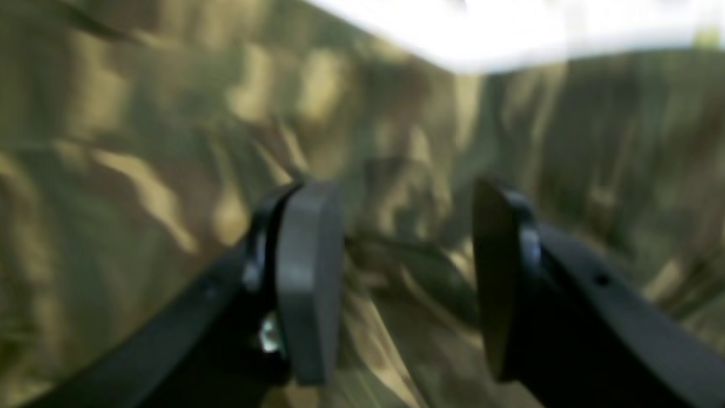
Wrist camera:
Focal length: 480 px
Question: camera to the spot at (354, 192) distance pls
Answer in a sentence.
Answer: The camera is 18.0 cm from the spot at (354, 192).

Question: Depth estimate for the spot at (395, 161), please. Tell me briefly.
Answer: Somewhere near 17.7 cm.

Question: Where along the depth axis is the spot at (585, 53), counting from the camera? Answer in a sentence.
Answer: I'd estimate 16.9 cm.

